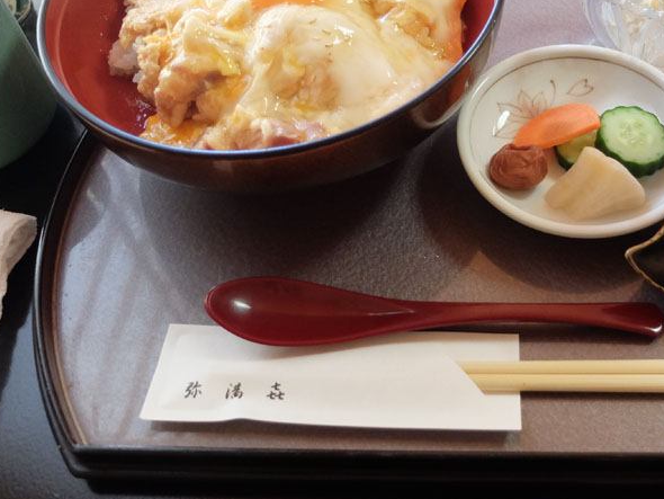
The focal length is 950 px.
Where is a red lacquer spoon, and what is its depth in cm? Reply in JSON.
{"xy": [380, 317], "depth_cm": 37.3}
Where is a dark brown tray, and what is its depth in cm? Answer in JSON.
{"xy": [446, 256], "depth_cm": 39.9}
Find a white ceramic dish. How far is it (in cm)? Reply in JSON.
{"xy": [604, 94], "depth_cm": 45.4}
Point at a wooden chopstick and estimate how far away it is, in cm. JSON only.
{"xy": [655, 375], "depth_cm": 35.6}
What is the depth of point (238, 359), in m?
0.368
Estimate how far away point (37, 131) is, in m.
0.453
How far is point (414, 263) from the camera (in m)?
0.397
